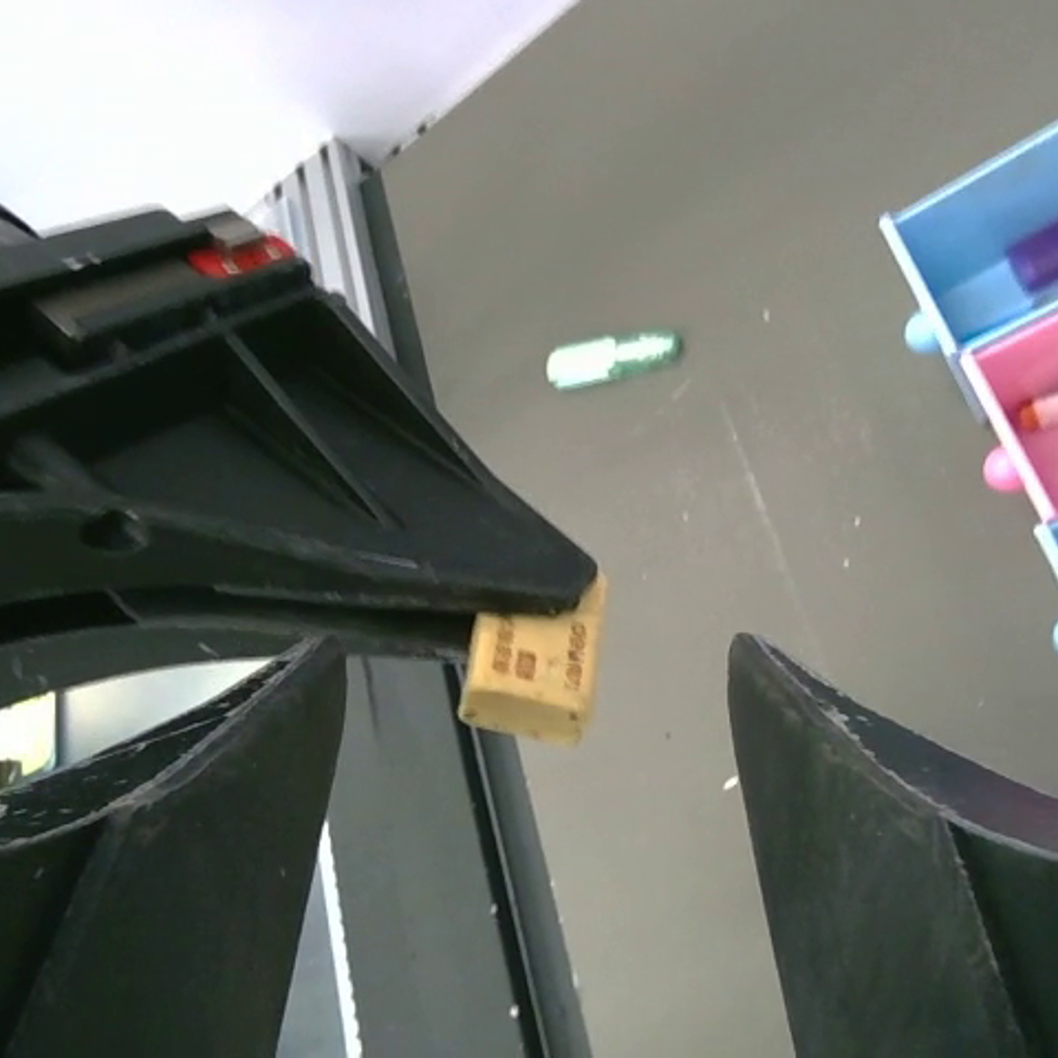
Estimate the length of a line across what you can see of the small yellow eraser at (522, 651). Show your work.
Real size ≈ 2.2 cm
Edge pixels: (471, 645), (596, 660)
Size in pixels = √((596 − 471)² + (660 − 645)²) = 126 px
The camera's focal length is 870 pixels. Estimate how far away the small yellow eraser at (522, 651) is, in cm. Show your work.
Depth = focal length × real size ÷ size in pixels = 870 × 2.2 ÷ 126 = 15.2 cm
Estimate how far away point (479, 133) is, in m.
0.650
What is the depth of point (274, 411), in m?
0.157
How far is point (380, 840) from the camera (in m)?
0.540
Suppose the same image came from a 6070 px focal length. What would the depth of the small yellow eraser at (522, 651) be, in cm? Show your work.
Depth = focal length × real size ÷ size in pixels = 6070 × 2.2 ÷ 126 = 106.0 cm
